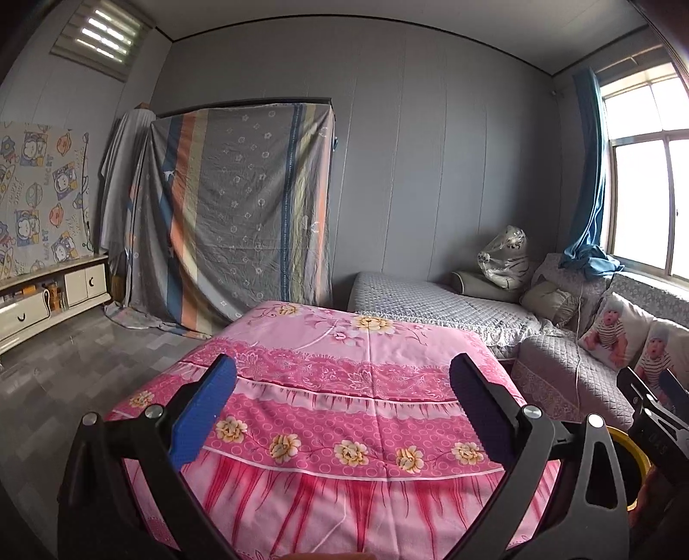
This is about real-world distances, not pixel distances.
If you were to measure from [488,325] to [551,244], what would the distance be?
156.3cm

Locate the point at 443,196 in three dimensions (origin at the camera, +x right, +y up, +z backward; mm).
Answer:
(789, 667, -1952)

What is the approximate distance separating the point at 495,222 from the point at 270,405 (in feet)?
7.329

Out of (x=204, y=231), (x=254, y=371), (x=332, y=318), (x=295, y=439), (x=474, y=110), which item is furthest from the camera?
(x=474, y=110)

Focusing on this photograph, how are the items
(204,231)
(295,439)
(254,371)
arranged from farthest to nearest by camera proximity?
(204,231), (254,371), (295,439)

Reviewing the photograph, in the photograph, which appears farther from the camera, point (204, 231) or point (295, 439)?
point (204, 231)

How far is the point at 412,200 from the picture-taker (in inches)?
77.55

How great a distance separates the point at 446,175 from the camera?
191.2 centimetres

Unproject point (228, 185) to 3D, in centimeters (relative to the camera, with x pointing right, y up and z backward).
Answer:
(-74.0, 60.2, -149.1)

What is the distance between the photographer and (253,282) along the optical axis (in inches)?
63.00

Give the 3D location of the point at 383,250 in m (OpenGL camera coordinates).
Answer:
(0.299, 0.234, -2.065)

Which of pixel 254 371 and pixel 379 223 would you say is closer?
pixel 254 371

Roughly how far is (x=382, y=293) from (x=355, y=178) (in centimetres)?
95.2

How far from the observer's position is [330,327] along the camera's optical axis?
69.8 centimetres

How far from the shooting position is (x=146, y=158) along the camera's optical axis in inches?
56.74

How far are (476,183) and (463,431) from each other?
209.1 centimetres

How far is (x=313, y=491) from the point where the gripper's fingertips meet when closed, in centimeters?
22.7

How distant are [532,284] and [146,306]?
3.116 m

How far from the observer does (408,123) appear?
1828mm

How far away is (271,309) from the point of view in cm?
77.1

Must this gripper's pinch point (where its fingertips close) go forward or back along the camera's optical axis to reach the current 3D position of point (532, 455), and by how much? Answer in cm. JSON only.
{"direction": "back", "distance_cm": 8.5}

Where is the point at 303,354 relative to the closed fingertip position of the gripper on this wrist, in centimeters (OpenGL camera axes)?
(-8.7, -12.4, -41.3)

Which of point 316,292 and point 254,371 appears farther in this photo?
point 316,292

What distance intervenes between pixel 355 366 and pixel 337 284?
1.613 m

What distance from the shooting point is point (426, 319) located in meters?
1.190

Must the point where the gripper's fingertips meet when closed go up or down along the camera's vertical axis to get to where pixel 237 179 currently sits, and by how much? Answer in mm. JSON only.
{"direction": "up", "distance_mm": 665}

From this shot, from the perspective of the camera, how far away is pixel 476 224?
6.511 ft
